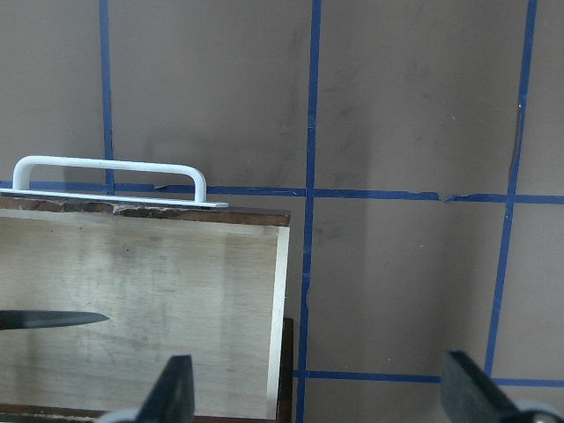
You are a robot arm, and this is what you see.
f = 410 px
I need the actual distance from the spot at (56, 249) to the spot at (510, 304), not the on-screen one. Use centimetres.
52.1 centimeters

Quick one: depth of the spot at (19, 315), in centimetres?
27.6 centimeters

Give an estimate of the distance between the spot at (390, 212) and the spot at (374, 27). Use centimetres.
21.5 centimeters

